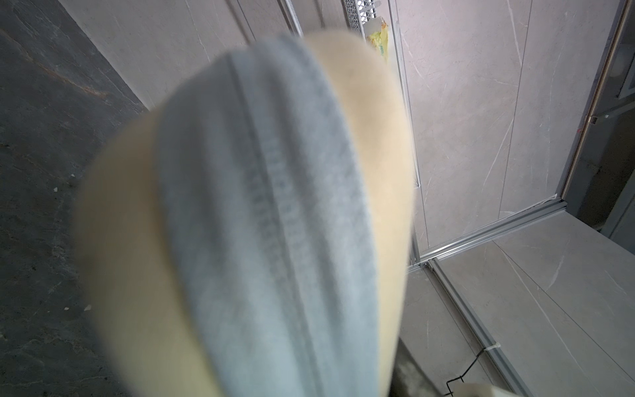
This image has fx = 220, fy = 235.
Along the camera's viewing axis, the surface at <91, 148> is 27 cm out.
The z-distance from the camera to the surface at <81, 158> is 26 cm.
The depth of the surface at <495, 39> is 45 cm.
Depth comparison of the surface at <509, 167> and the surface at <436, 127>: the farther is the surface at <509, 167>.
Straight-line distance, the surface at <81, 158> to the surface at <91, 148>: 2 cm.
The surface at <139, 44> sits 37 cm from the camera.
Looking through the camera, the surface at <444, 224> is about 73 cm away.
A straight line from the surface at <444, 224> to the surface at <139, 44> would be 87 cm long.
